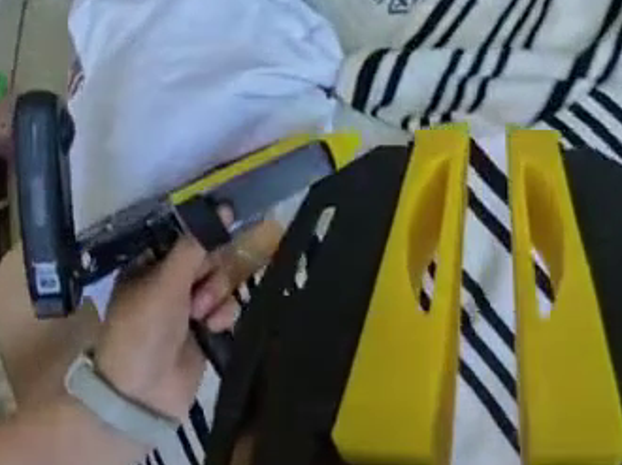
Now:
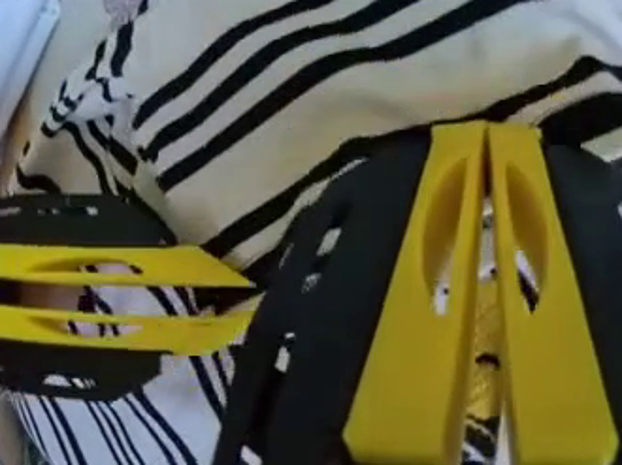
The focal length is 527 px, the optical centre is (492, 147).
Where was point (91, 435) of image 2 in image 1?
out of view
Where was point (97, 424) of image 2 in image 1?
out of view
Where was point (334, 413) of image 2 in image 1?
on the gripper
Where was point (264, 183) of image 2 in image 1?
out of view
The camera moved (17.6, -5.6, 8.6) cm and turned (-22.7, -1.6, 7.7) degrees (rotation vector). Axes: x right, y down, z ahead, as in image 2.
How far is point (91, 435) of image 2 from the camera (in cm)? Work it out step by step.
Same point in image 1: out of view, so can't triangulate
Estimated depth ≈ 25.6 cm
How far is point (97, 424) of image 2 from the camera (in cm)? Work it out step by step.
Same point in image 1: out of view, so can't triangulate
Estimated depth ≈ 25.2 cm
